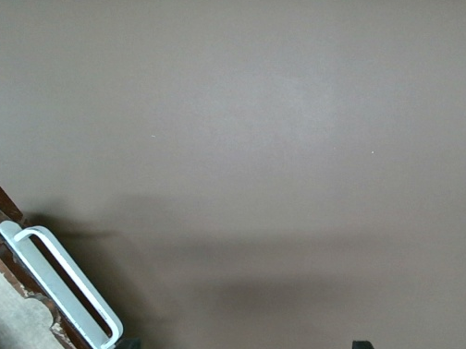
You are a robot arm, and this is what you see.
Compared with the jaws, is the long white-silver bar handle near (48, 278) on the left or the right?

left

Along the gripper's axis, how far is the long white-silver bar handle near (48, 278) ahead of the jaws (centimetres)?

25.3

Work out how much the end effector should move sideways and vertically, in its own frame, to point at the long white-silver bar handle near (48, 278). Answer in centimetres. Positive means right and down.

[-24.9, 6.7]

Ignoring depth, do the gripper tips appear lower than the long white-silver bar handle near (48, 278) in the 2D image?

yes

